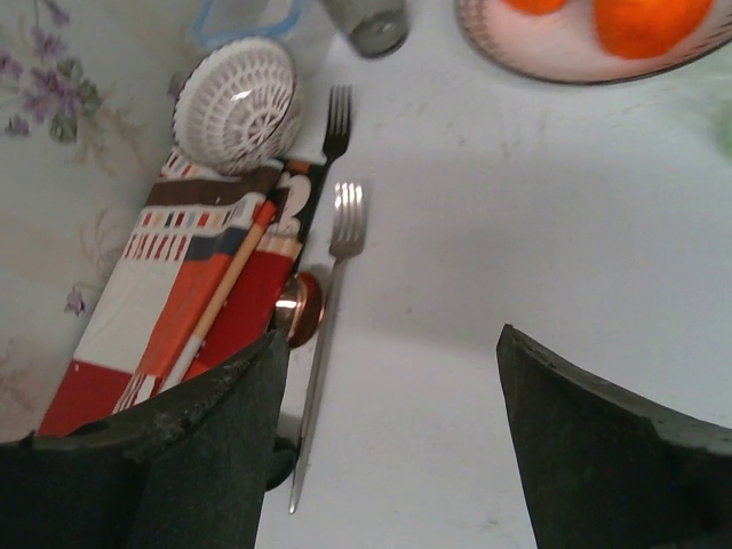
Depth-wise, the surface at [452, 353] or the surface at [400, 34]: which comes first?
the surface at [452, 353]
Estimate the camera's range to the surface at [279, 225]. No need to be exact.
34 centimetres
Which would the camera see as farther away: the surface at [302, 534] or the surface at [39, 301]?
the surface at [39, 301]
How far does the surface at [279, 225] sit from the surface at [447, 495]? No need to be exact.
22 centimetres
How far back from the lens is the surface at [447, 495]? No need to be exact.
25 centimetres
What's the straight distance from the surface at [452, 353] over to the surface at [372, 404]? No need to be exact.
6 centimetres
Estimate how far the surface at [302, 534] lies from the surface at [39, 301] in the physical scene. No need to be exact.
28 centimetres
